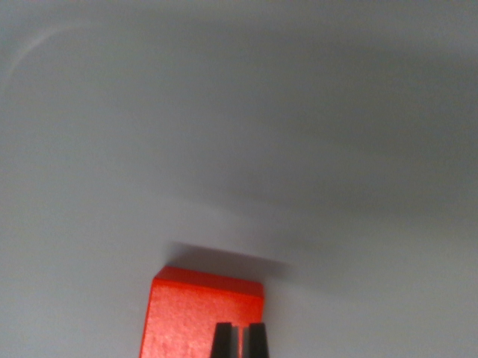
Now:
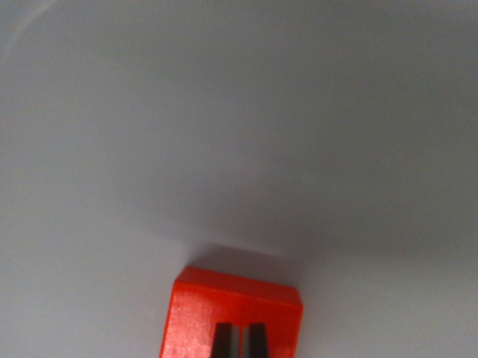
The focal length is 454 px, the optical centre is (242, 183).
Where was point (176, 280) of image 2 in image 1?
[155, 278]
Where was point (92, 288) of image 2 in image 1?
[81, 285]
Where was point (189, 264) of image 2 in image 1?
[167, 264]
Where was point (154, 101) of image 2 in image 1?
[135, 121]
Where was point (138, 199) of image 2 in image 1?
[122, 207]
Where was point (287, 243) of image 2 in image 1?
[254, 244]
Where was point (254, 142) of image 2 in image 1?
[224, 156]
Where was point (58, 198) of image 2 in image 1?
[51, 206]
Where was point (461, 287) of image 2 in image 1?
[404, 281]
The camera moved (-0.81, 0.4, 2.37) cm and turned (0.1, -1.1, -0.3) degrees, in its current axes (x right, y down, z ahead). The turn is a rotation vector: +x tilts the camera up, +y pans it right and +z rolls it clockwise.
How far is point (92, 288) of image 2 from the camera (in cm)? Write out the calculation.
In image 1: (81, 285)
Lens distortion: small
Without the rotation = (81, 285) rotated by (-0.1, 1.1, 0.3) degrees = (90, 284)
Disparity in y = 284 − 288 = -4 px, too small to triangulate
Depth by eye ≈ 17.1 cm
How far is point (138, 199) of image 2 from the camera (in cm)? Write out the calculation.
In image 1: (122, 207)
Lens distortion: small
Without the rotation = (122, 207) rotated by (-0.1, 1.1, 0.3) degrees = (131, 207)
Disparity in y = 207 − 199 = 8 px, too small to triangulate
Depth by eye ≈ 16.9 cm
